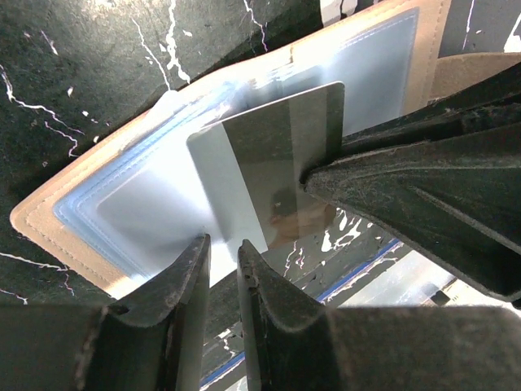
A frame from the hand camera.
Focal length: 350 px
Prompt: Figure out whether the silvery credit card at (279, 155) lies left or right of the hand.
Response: The answer is right.

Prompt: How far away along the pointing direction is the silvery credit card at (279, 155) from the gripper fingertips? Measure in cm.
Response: The silvery credit card at (279, 155) is 1.3 cm ahead.

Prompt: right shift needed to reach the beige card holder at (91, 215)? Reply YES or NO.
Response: NO

